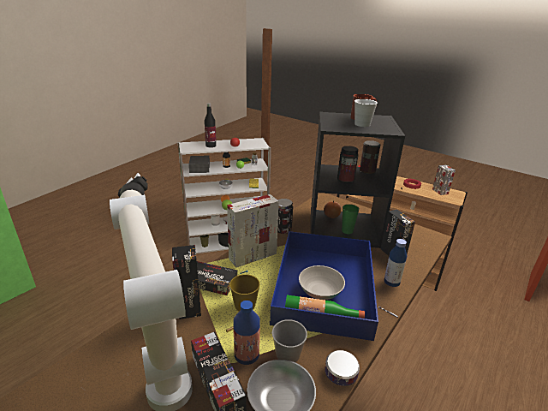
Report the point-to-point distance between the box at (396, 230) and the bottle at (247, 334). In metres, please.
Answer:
0.702 metres
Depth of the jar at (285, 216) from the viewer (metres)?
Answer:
1.472 metres
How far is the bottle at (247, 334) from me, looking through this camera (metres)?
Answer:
0.913 metres
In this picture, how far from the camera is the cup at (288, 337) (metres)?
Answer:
1.016 metres
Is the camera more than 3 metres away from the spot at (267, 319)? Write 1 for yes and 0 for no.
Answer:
0
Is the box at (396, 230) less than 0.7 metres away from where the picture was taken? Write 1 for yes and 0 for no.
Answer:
0
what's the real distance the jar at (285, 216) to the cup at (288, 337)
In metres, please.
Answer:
0.558 metres
